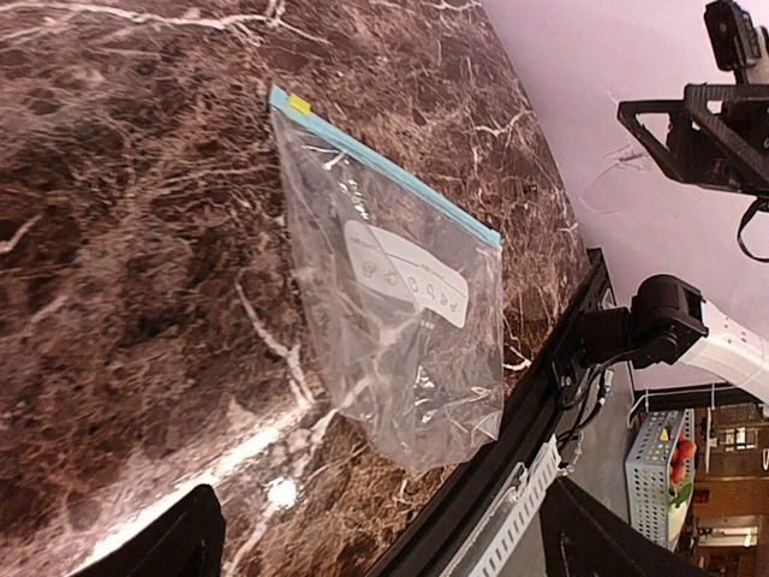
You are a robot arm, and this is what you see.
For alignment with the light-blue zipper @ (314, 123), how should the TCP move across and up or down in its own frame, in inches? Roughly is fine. left: 2 inches / up: 3 inches
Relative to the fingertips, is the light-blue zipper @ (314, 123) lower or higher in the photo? higher
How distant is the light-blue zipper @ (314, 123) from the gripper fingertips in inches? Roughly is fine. 8 inches
